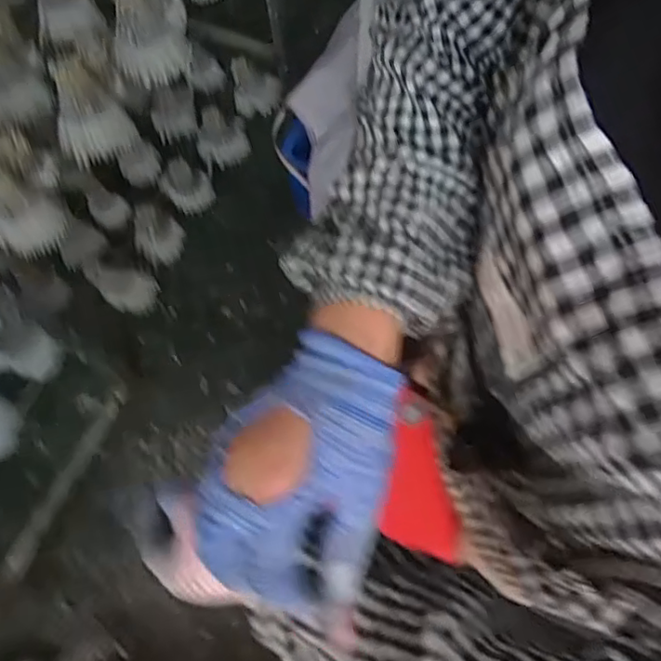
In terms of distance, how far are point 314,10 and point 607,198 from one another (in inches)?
61.22

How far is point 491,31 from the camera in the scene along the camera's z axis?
0.339m

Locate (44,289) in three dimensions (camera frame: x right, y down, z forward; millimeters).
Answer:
(-573, -85, 1216)

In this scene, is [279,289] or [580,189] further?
[279,289]

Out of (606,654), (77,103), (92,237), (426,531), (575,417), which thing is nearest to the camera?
(575,417)

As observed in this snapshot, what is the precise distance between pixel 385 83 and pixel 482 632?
30.6 centimetres

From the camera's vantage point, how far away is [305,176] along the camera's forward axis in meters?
1.038

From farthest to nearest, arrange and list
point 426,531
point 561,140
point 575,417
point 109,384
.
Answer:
point 109,384 > point 426,531 > point 575,417 > point 561,140

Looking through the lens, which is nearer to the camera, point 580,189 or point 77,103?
point 580,189

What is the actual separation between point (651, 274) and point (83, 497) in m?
1.272

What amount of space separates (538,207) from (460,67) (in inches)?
5.74

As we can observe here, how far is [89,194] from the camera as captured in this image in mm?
1201

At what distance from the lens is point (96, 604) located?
4.114 ft

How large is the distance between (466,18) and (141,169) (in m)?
1.054

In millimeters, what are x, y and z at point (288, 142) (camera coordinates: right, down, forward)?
(-72, -324, 1026)

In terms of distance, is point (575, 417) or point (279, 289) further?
point (279, 289)

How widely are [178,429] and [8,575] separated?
399mm

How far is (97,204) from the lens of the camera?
3.935 ft

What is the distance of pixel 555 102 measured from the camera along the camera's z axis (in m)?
0.239

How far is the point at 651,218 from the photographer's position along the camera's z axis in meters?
0.229

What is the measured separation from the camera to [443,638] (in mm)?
322

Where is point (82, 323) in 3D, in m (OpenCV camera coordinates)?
(-0.518, -0.018, 1.280)

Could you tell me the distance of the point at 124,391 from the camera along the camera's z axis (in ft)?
4.391
